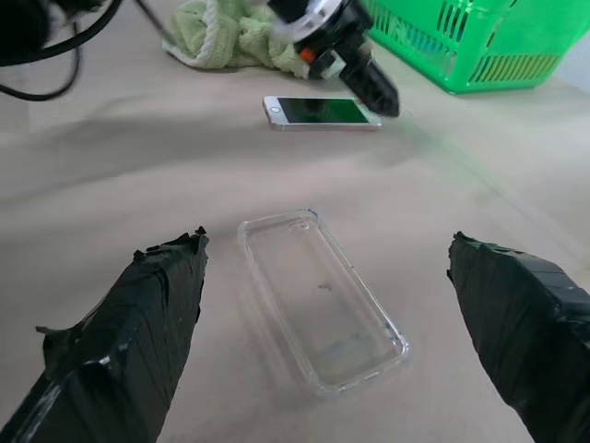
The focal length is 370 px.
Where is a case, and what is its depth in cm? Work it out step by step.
Pixel: (324, 300)
Edges: (257, 220), (369, 377)
Apparent size = sqrt((369 - 257)**2 + (377 - 220)**2) = 193 px
True size ~ 11.9 cm
Distance from the camera = focal length * true size / apparent size = 370 * 11.9 / 193 = 22.8 cm
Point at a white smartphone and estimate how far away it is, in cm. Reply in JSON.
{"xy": [322, 111], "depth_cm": 36.2}
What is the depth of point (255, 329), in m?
0.194
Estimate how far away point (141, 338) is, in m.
0.061
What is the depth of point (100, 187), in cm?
25.1
